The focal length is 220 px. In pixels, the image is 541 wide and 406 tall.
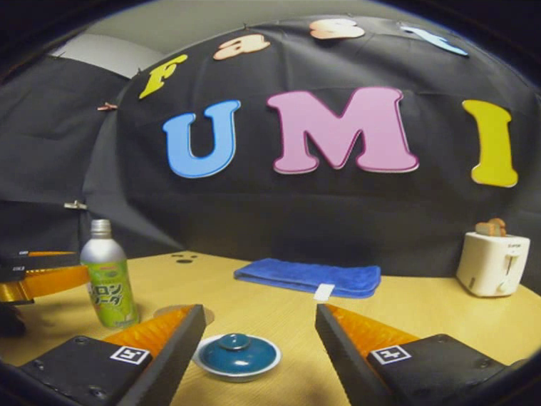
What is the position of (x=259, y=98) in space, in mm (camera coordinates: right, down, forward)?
(-31, -384, 608)

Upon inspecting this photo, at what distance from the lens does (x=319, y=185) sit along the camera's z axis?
586mm

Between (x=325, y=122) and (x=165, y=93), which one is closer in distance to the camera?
(x=325, y=122)

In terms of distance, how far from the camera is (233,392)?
0.136 meters

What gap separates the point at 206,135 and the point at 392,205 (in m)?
0.650

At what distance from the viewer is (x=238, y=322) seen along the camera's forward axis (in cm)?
32.6

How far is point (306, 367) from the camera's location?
0.622 feet

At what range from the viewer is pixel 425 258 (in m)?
0.473

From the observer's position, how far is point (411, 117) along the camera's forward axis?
1.421ft

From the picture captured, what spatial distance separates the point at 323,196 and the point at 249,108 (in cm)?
39.4

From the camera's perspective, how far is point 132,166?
2.928 ft

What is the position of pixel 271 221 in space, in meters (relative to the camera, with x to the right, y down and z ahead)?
(0.004, 0.065, 0.672)

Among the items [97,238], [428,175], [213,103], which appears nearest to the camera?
[97,238]

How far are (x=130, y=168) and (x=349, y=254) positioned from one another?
1048 mm

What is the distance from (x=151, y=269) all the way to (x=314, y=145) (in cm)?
67.6

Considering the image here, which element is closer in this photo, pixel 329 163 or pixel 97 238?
pixel 97 238

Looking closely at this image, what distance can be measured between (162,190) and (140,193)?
0.169m

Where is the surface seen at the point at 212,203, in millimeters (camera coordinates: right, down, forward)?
(-205, -1, 755)

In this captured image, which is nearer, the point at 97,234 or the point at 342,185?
the point at 97,234

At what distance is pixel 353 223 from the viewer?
0.561 meters

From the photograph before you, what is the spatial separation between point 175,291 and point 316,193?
1.552ft

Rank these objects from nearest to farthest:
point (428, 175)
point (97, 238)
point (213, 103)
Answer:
point (97, 238) < point (428, 175) < point (213, 103)

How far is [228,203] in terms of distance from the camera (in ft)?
2.390
